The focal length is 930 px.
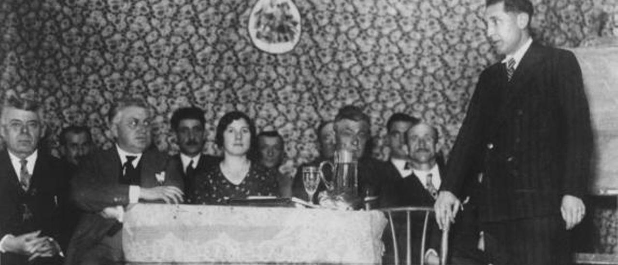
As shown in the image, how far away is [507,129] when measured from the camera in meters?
3.48

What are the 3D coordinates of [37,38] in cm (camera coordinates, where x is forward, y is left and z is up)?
(670, 196, 67)

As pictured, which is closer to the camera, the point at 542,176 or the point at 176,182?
the point at 542,176

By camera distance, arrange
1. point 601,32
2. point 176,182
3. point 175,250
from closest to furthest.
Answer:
point 175,250, point 176,182, point 601,32

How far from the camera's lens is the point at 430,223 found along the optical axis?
524cm

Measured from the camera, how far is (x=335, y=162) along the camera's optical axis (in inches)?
147

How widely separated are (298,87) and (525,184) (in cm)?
367

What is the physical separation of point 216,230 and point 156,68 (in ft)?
12.7

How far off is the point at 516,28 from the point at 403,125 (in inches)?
115

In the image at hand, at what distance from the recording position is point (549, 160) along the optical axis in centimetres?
339

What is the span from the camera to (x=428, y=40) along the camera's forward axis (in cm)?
698

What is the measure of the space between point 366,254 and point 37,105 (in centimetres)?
246

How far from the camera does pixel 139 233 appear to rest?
10.2 ft

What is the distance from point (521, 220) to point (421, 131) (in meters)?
2.40

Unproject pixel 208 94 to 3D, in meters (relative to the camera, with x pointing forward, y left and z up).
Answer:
(6.87, 0.75, 0.28)

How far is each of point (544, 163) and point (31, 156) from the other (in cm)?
267

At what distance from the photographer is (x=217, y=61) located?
6895 millimetres

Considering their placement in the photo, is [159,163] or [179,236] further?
[159,163]

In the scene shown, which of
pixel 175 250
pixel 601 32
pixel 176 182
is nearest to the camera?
pixel 175 250

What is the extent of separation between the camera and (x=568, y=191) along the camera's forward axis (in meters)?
3.30

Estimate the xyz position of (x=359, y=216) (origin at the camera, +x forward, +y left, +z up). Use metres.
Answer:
(3.20, -0.18, -0.29)

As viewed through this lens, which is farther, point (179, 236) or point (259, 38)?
point (259, 38)

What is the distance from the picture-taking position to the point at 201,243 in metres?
3.13
